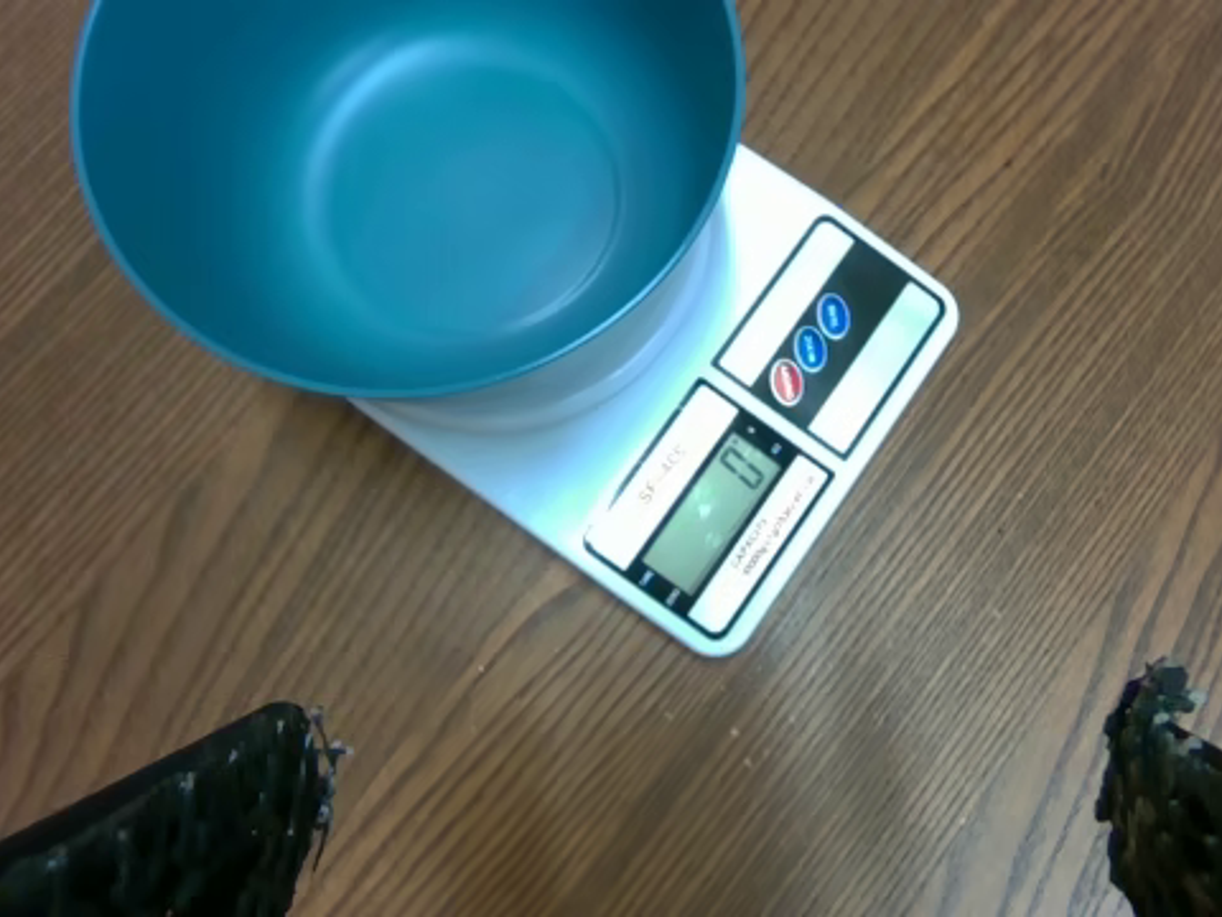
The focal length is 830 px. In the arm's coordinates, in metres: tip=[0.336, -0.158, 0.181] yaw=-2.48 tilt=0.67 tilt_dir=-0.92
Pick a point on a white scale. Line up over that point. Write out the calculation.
White scale: at (673, 454)
Spot straight below the gripper: (716, 678)
Gap right in the picture ≈ -0.015 m
Gap up in the picture ≈ 0.072 m
Picture right, in the arm's axes = (cos(yaw), sin(yaw)) = (cos(-2.48), sin(-2.48)) = (-0.789, -0.614)
Picture up, in the arm's axes = (-sin(yaw), cos(yaw)) = (0.614, -0.789)
Move = gap right · picture right + gap up · picture up = -0.015 · (-0.789, -0.614) + 0.072 · (0.614, -0.789) = (0.056, -0.048) m
Goal = tip + move = (0.336, -0.158) + (0.056, -0.048) = (0.392, -0.206) m
Distance to move = √(0.056² + (-0.048)²) = 0.074 m
Lined up to begin with (within 0.02 m)? 0.074 ≥ 0.02, so no
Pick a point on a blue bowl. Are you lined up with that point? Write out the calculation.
Blue bowl: at (400, 179)
Spot straight below the gripper: (716, 678)
Gap right in the picture ≈ -0.104 m
Gap up in the picture ≈ 0.158 m
Picture right, in the arm's axes = (cos(yaw), sin(yaw)) = (cos(-2.48), sin(-2.48)) = (-0.789, -0.614)
Picture up, in the arm's axes = (-sin(yaw), cos(yaw)) = (0.614, -0.789)
Move = gap right · picture right + gap up · picture up = -0.104 · (-0.789, -0.614) + 0.158 · (0.614, -0.789) = (0.179, -0.061) m
Goal = tip + move = (0.336, -0.158) + (0.179, -0.061) = (0.515, -0.219) m
Distance to move = √(0.179² + (-0.061)²) = 0.189 m
Lined up (within 0.02 m)? 0.189 ≥ 0.02, so no
